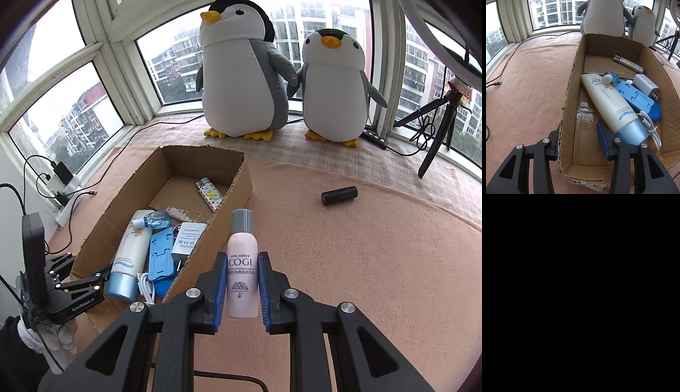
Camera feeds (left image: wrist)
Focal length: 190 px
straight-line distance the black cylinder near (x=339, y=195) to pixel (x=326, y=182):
37 millimetres.
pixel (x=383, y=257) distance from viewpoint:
171 millimetres.
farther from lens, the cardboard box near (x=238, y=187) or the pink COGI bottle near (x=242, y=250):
The cardboard box.
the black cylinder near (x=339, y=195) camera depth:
219 millimetres.
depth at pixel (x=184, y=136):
409 millimetres.
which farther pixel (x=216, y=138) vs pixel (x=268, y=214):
Pixel (x=216, y=138).
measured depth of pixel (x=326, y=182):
249 millimetres.
